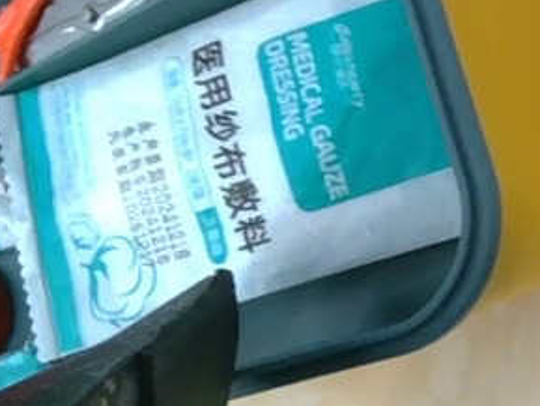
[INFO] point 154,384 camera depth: 11 cm
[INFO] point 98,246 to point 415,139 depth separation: 3 cm
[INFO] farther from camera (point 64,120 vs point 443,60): point 64,120
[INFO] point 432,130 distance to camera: 15 cm
